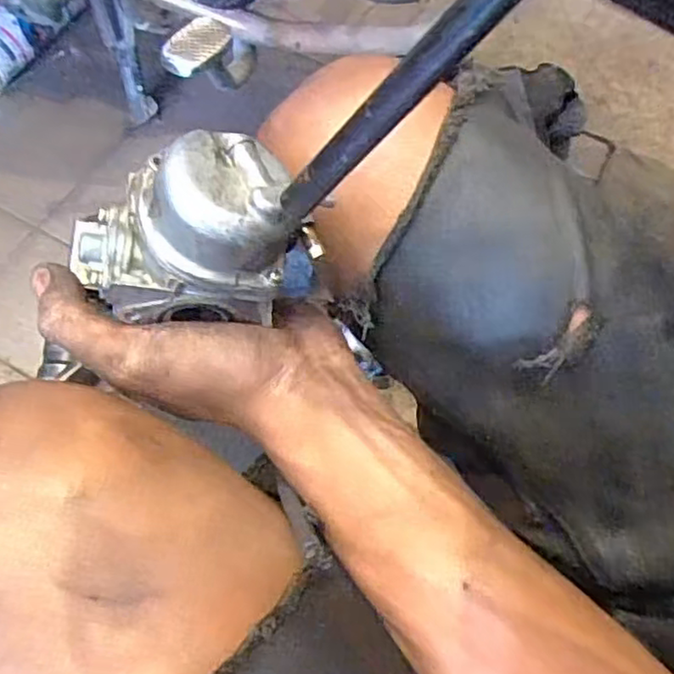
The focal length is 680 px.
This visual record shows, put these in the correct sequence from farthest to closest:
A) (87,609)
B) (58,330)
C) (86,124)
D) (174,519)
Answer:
(86,124) > (58,330) > (174,519) > (87,609)

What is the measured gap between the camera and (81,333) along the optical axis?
0.260 m

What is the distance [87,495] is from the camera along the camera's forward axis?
0.702 feet

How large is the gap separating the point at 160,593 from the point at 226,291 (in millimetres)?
107

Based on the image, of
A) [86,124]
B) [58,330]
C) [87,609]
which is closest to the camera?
[87,609]

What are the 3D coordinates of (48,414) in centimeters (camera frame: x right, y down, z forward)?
(-9.8, 2.6, 23.0)

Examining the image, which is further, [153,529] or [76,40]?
[76,40]

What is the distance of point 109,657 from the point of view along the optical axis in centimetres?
20.1

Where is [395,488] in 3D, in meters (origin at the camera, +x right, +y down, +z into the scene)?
(0.022, 0.058, 0.257)

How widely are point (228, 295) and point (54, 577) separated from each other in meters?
0.111

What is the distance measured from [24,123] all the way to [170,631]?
872 mm

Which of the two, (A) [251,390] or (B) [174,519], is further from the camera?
(A) [251,390]

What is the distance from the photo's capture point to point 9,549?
7.96 inches

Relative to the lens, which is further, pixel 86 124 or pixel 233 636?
pixel 86 124

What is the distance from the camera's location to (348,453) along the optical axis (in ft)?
0.864

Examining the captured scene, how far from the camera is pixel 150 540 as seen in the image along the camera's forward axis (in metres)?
0.216

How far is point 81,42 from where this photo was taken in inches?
37.48

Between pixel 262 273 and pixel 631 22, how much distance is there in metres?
0.942

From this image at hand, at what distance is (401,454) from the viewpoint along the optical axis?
0.871 feet

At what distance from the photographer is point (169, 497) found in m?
0.228

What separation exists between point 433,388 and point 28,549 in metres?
0.197

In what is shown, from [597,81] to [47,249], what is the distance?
75.0cm

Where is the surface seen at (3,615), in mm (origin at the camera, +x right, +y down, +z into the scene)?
(-98, 82, 199)
